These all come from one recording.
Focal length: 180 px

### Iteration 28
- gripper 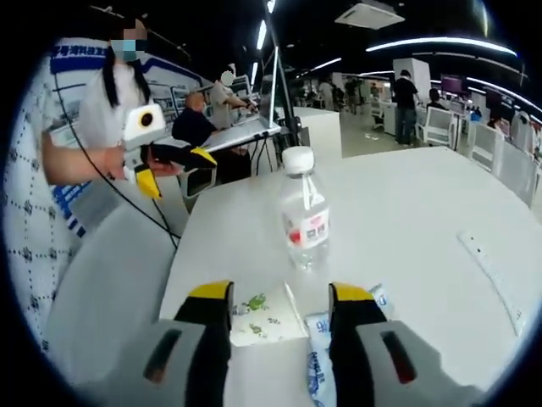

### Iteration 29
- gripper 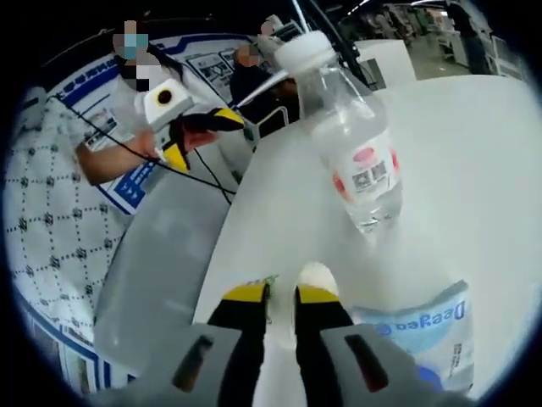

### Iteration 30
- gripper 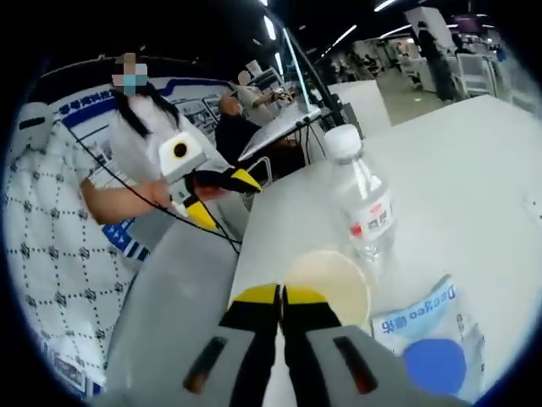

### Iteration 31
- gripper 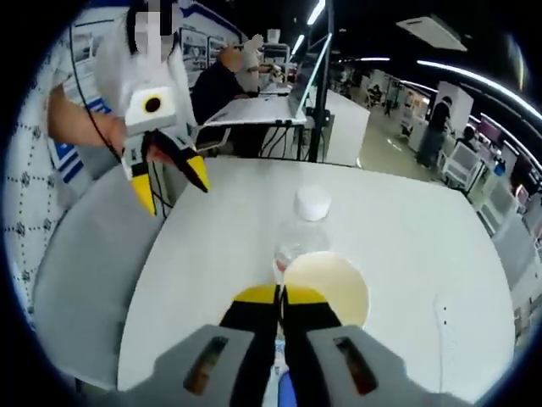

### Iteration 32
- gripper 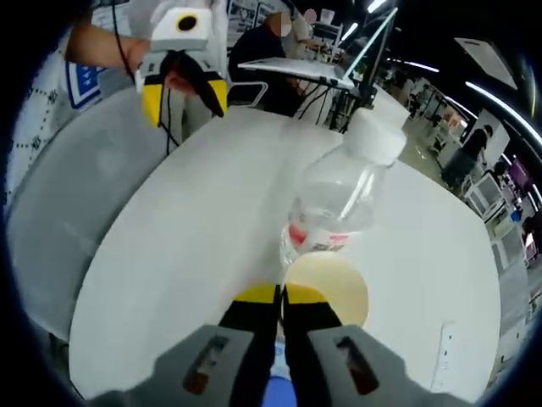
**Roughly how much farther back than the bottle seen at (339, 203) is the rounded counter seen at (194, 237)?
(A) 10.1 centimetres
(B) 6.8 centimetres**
(A)

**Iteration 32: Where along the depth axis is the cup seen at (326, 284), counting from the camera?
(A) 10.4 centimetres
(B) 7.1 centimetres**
(A)

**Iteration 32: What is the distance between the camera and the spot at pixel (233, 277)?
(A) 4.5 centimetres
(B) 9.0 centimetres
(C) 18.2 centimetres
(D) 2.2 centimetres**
(C)

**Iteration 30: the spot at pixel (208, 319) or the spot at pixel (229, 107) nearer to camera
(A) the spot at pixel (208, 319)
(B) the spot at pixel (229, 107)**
(A)

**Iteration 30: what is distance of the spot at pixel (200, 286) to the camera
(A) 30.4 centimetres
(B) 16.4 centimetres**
(A)

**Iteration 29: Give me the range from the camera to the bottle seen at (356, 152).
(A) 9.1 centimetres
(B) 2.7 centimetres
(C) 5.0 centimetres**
(A)

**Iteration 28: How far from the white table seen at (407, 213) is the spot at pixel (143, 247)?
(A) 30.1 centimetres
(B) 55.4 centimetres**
(B)

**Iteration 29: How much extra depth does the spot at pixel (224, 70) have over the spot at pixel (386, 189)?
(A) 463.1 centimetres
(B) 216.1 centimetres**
(B)

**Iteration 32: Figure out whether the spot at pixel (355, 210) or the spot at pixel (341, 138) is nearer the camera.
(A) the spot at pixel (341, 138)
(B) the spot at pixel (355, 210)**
(B)

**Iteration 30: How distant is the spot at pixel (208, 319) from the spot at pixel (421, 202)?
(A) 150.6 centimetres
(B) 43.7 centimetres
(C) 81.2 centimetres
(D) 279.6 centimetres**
(B)

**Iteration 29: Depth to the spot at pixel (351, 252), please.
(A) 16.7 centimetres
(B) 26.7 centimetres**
(A)

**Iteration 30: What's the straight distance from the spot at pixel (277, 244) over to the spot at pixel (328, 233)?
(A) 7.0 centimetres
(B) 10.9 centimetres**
(B)

